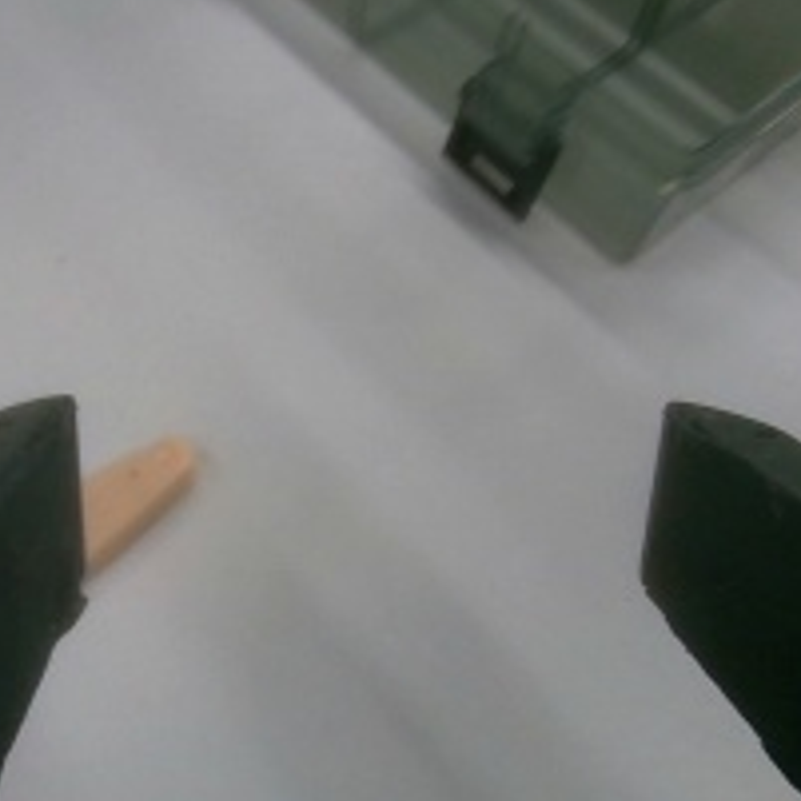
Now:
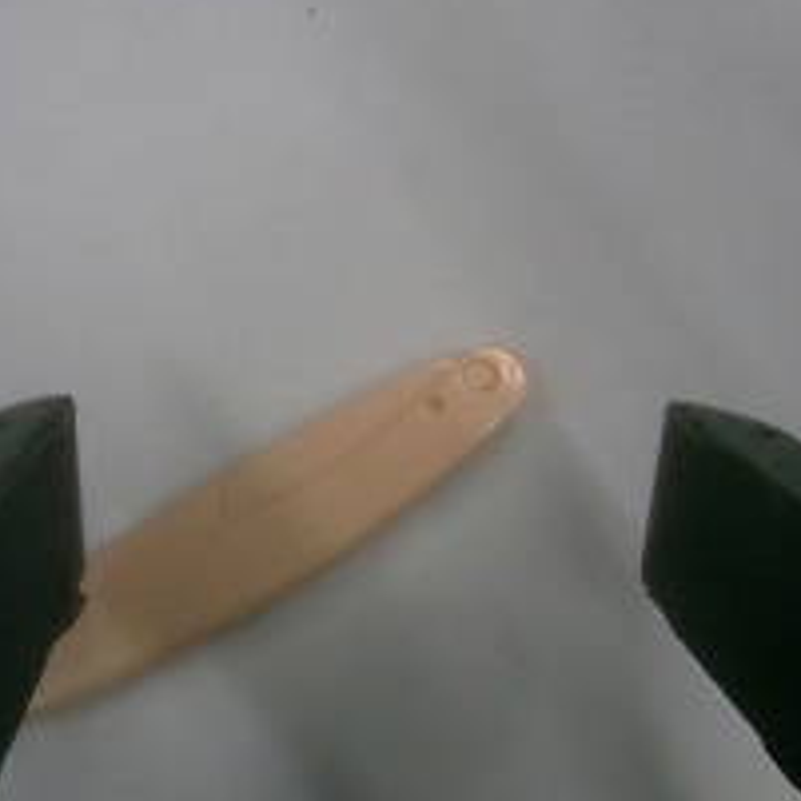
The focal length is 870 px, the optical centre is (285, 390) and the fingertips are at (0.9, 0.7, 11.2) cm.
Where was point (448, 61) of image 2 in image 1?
[145, 271]
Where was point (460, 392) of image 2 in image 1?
[151, 463]
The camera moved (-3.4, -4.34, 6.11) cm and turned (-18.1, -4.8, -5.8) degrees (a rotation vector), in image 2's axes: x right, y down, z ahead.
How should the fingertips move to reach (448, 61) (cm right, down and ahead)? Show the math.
In image 1: (145, 271)
Lens distortion: small
Without the rotation = (145, 271) rotated by (18.1, 4.8, 5.8) degrees = (238, -41)
Disparity in x = 238 − 448 = -210 px
Pixels from centre = 238 − 285 = -47 px
Depth = (focal length × move right − pixels from centre × move ahead) / disparity = (870 × (-3.4) − (-47) × 6.11) / (-210) = (-2958 − (-287.17)) / (-210) = -2670.83 / (-210) = 12.7 cm
Right of the camera = (x − centre x) × depth / focal length = (448 − 285) × 12.7 / 870 = 2.4 cm
Down from the camera = (y − centre y) × depth / focal length = (61 − 390) × 12.7 / 870 = -4.8 cm
From the fingertips = (right, down, depth) − fingertips = (2.4, -4.8, 12.7) − (0.9, 0.7, 11.2) = (1.5, -5.5, 1.5) cm
Is that point where the fingertips would close? no
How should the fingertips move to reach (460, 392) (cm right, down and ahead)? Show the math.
In image 1: (151, 463)
Lens distortion: small
Without the rotation = (151, 463) rotated by (18.1, 4.8, 5.8) degrees = (230, 175)
Disparity in x = 230 − 460 = -230 px
Pixels from centre = 230 − 285 = -55 px
Depth = (focal length × move right − pixels from centre × move ahead) / disparity = (870 × (-3.4) − (-55) × 6.11) / (-230) = (-2958 − (-336.05)) / (-230) = -2621.95 / (-230) = 11.4 cm
Right of the camera = (x − centre x) × depth / focal length = (460 − 285) × 11.4 / 870 = 2.3 cm
Down from the camera = (y − centre y) × depth / focal length = (392 − 390) × 11.4 / 870 = 0.0 cm
From the fingertips = (right, down, depth) − fingertips = (2.3, 0.0, 11.4) − (0.9, 0.7, 11.2) = (1.4, -0.7, 0.2) cm
Is that point where the fingertips would close? yes
